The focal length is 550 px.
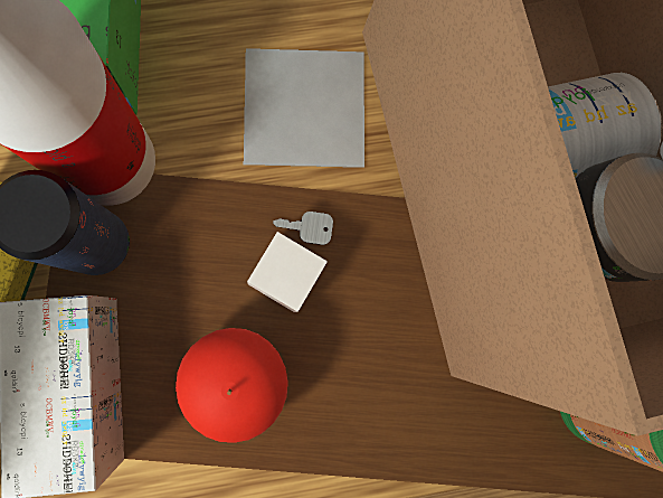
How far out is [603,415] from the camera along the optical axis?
0.857 feet

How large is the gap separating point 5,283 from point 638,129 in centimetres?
46.8

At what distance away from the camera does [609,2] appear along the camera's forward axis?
1.552ft

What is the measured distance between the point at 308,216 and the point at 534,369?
21.2 cm

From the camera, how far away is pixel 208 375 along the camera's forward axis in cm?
36.2

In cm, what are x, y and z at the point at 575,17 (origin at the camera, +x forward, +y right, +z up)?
(50.6, 21.3, 20.4)

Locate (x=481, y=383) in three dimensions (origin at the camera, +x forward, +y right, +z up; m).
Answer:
(0.396, 0.103, -0.093)

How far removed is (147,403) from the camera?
16.61 inches

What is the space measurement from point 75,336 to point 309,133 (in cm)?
24.4

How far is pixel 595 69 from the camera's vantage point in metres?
0.503

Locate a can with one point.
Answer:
(55,224)

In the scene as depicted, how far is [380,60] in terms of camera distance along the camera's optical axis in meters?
0.451

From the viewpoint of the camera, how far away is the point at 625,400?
0.243 m

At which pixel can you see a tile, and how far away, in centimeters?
[304,107], 46.7 centimeters

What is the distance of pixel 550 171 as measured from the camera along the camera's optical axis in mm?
257

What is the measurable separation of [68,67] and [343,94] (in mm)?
264
